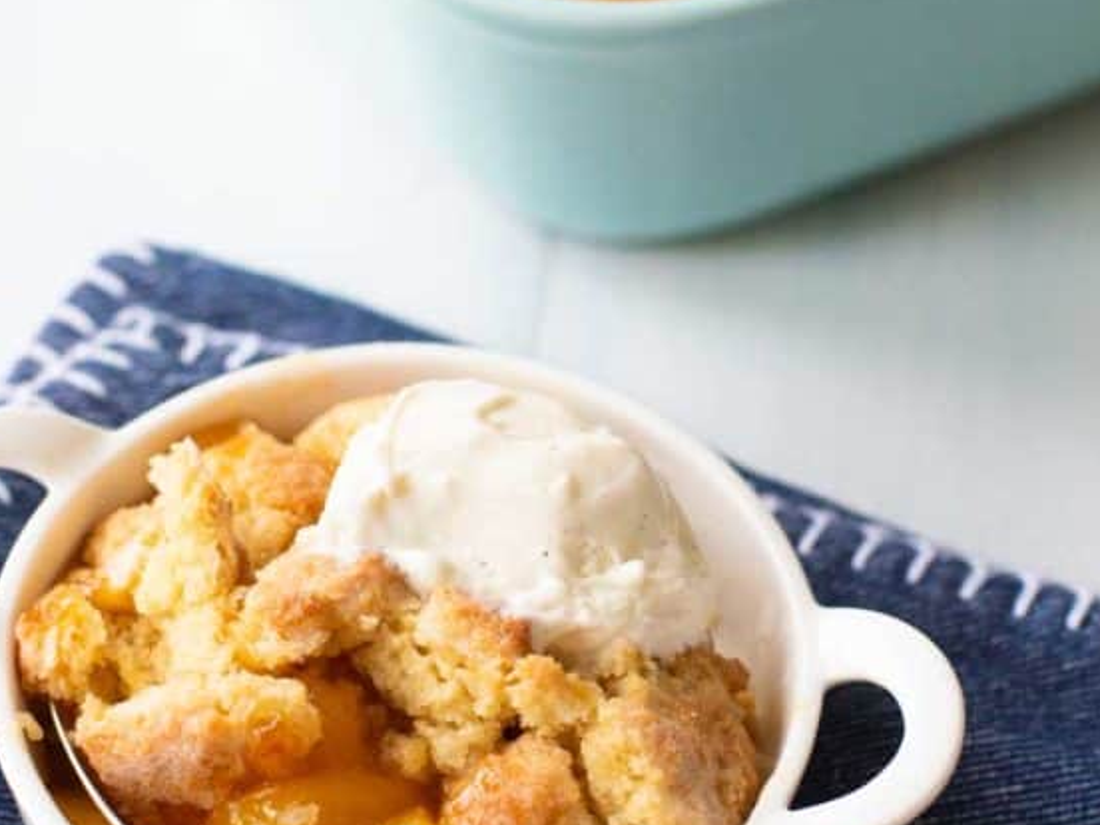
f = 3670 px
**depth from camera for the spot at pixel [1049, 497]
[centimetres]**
73.1cm

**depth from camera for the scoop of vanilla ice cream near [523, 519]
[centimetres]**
60.1cm

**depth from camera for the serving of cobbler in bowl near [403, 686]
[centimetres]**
59.9cm

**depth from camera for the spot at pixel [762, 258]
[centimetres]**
78.8cm

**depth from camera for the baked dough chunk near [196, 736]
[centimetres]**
57.9cm

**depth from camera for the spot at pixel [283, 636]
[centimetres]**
59.2cm

